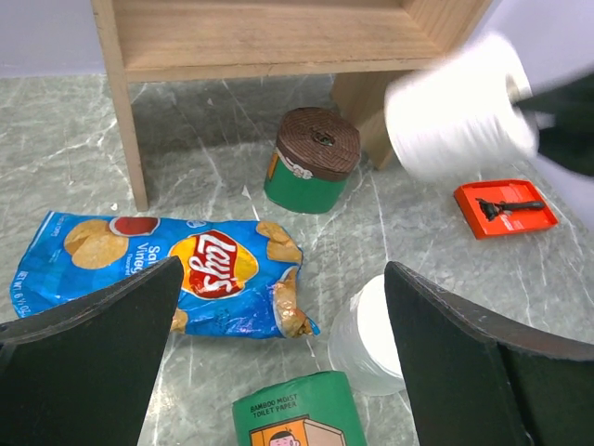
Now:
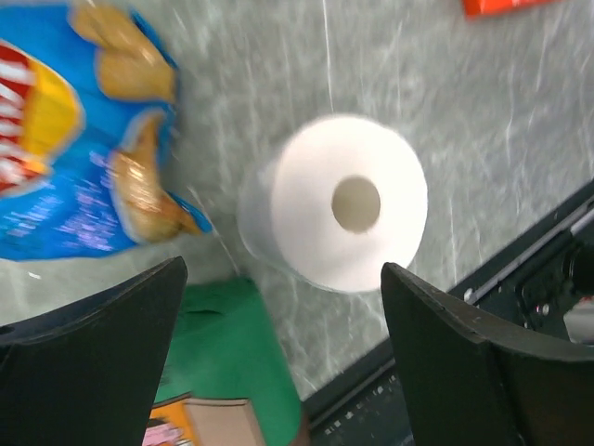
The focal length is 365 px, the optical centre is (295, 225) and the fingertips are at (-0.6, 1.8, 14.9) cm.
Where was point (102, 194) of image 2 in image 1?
[267, 302]
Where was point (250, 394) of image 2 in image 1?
[343, 429]
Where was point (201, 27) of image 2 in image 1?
[314, 237]
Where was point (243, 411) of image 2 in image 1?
[339, 438]
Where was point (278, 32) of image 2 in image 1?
[356, 241]
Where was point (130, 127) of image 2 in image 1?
[282, 272]
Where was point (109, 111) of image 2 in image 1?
[272, 265]
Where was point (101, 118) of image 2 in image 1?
[267, 267]
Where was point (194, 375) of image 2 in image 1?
[310, 404]
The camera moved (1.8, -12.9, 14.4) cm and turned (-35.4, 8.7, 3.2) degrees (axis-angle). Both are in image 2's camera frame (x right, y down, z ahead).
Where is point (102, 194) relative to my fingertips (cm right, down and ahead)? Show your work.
In image 1: (267, 302)
Lens distortion: small
Corrected for the turn = (267, 302) rotated by (35.4, -8.7, -3.2) degrees = (202, 68)
Parallax in y = 68 − 194 = -126 px
Pixels from centre = 68 − 225 = -157 px
Depth = (focal length × move down − pixels from centre × move ahead) ÷ parallax = (365 × (-12.9) − (-157) × 14.4) ÷ (-126) = (-4708.5 − (-2260.8)) ÷ (-126) = -2447.7 ÷ (-126) = 19.4 cm
Right of the camera = (x − centre x) × depth ÷ focal length = (102 − 295) × 19.4 ÷ 365 = -10.3 cm
Down from the camera = (y − centre y) × depth ÷ focal length = (194 − 225) × 19.4 ÷ 365 = -1.6 cm
Offset = (right, down, depth) − fingertips = (-10.3, -1.6, 19.4) − (-0.6, 1.8, 14.9) = (-9.7, -3.4, 4.5) cm
Between the fingers? no
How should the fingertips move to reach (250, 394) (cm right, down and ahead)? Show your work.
In image 1: (343, 429)
Lens distortion: small
Corrected for the turn = (343, 429) rotated by (35.4, -8.7, -3.2) degrees = (287, 183)
Parallax in y = 183 − 394 = -211 px
Pixels from centre = 183 − 225 = -42 px
Depth = (focal length × move down − pixels from centre × move ahead) ÷ parallax = (365 × (-12.9) − (-42) × 14.4) ÷ (-211) = (-4708.5 − (-604.8)) ÷ (-211) = -4103.7 ÷ (-211) = 19.4 cm
Right of the camera ≈ -2.5 cm
Down from the camera ≈ 9.1 cm
Offset = (right, down, depth) − fingertips = (-2.5, 9.1, 19.4) − (-0.6, 1.8, 14.9) = (-1.9, 7.3, 4.5) cm
Between the fingers? no
